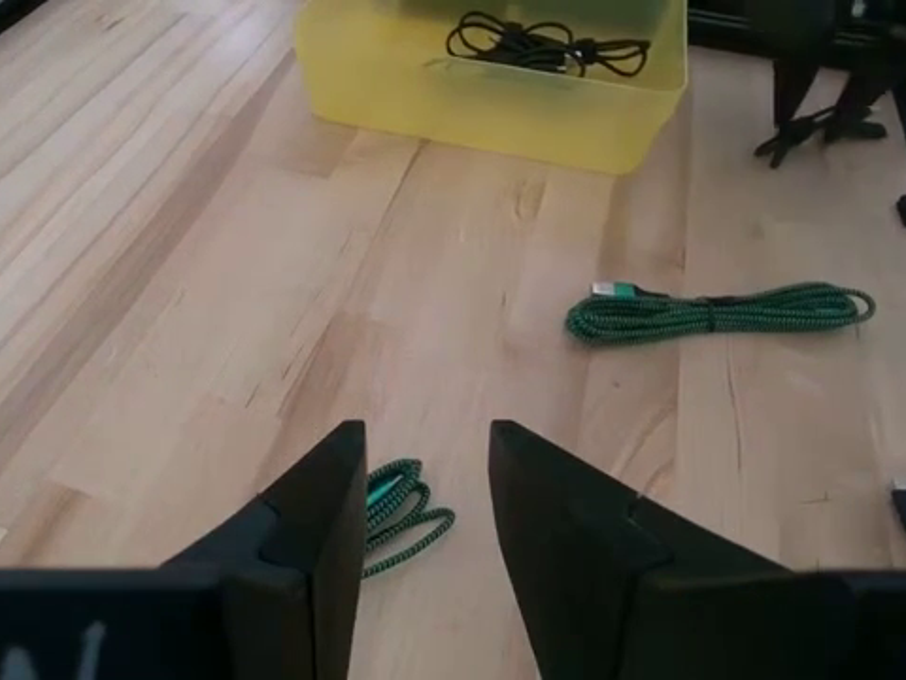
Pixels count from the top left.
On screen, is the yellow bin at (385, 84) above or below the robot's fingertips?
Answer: Above.
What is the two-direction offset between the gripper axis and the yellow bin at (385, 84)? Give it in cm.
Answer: Left by 0.5 centimetres / up by 8.1 centimetres.
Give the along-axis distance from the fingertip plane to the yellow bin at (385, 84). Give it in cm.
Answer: Roughly 35.3 centimetres.
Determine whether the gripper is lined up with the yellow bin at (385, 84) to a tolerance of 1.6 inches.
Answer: No.
